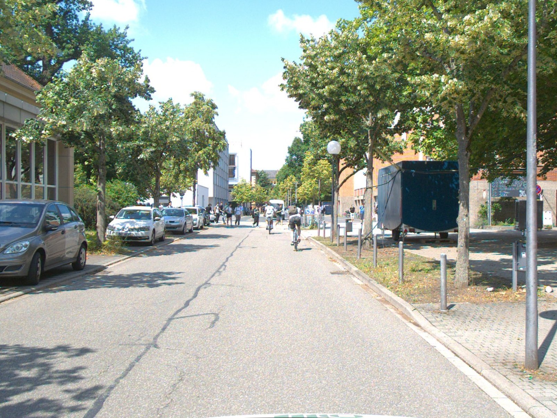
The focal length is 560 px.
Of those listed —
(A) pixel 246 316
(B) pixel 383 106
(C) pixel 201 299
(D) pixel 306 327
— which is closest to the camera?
(D) pixel 306 327

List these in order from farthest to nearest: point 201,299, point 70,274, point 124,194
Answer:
point 124,194
point 70,274
point 201,299

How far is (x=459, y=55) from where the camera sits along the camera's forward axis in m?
7.70

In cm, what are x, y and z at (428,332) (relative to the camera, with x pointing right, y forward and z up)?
(185, 691, -145)

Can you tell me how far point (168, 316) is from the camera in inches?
314

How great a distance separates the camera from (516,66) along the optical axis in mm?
9039

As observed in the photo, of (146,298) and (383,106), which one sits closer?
(146,298)

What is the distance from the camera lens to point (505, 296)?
340 inches

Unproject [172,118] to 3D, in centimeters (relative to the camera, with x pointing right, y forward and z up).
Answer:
(-511, 2705, 413)

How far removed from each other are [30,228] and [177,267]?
429 cm

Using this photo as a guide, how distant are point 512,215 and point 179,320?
1398 inches

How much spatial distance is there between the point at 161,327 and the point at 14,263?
189 inches

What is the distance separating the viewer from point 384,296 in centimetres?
987

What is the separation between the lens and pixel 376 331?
6942 mm

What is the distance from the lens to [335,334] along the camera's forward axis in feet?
22.3

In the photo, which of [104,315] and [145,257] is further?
[145,257]

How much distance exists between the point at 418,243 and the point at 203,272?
10267 mm

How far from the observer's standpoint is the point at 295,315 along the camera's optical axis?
795 cm

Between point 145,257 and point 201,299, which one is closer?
point 201,299

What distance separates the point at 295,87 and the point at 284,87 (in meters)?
0.37

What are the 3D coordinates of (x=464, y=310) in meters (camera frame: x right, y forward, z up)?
(2.64, 7.95, -1.37)

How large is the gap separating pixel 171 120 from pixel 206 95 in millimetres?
15728

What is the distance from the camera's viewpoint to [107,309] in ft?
27.6
